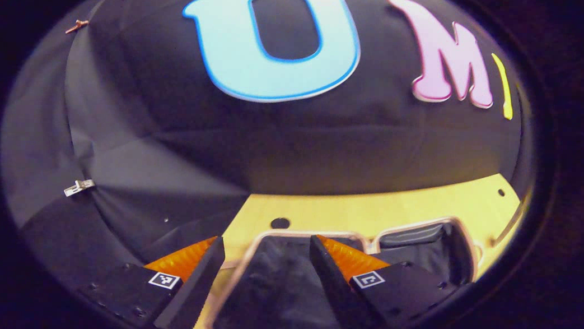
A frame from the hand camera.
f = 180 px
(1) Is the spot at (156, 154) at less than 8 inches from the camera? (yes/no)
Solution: no
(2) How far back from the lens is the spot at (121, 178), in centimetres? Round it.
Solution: 30 centimetres
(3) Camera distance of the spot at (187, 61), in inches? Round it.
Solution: 10 inches
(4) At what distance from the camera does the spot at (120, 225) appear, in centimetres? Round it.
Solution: 29 centimetres
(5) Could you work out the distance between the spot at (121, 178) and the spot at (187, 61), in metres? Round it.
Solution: 0.37 metres
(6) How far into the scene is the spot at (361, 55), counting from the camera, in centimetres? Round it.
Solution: 24 centimetres
